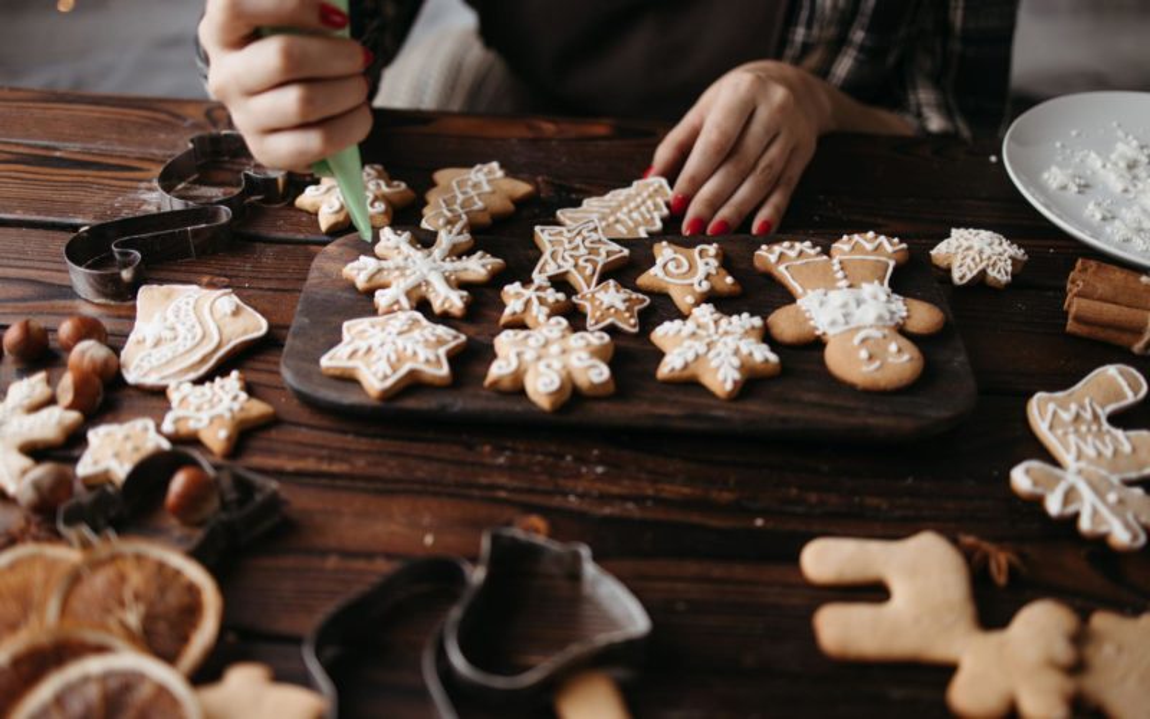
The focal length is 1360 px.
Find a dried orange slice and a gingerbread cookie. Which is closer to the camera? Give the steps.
Dried orange slice: pixel (143, 600), depth ≈ 50.5 cm
Gingerbread cookie: pixel (851, 308), depth ≈ 63.3 cm
Compare the depths: 50.5 < 63.3
Closer to the camera: dried orange slice
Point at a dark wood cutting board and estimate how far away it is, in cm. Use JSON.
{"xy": [633, 358], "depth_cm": 61.8}
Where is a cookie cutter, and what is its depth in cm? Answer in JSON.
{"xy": [148, 495], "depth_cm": 56.1}
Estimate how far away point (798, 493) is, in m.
0.573
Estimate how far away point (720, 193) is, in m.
0.730
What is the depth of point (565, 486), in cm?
57.1
